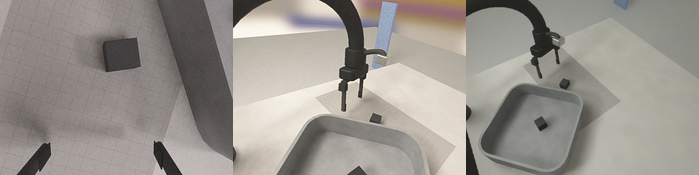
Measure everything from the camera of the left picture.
(1) Camera distance of the block near (121, 55)? Use a full sentence.
Solution: Looking through the camera, the block near (121, 55) is about 15.7 cm away.
(2) I'd like to know which is nearer the camera: the point at (142, 112) or the point at (116, 43). Use a full sentence.
Solution: Comparing the point at (142, 112) and the point at (116, 43), the smaller distance from the camera belongs to the point at (116, 43).
(3) Tell me if the point at (40, 64) is nearer to the camera than 40 cm. Yes or no?
Solution: Yes.
(4) The point at (128, 14) — depth? Use a full sentence.
Solution: From the viewpoint of this photo, the point at (128, 14) is 18.3 cm away.
(5) Tell me how far it is between the block near (121, 55) and the point at (142, 112). Use a full sentence.
Solution: A string stretched from the block near (121, 55) to the point at (142, 112) would measure 7.5 cm.
